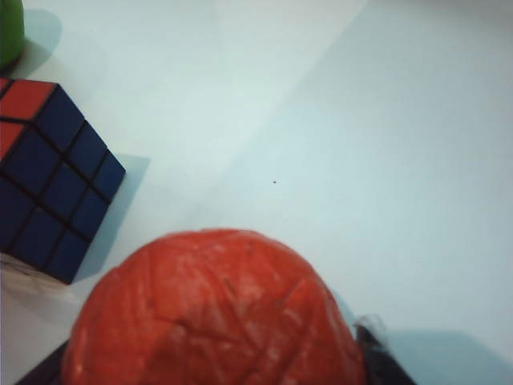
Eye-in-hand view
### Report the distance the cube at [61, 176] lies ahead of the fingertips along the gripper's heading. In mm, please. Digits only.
54

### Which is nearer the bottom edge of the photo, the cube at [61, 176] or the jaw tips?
the jaw tips

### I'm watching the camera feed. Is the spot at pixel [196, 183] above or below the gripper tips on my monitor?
above

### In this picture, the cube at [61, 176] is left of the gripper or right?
left

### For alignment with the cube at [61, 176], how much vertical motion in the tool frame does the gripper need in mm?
16 up

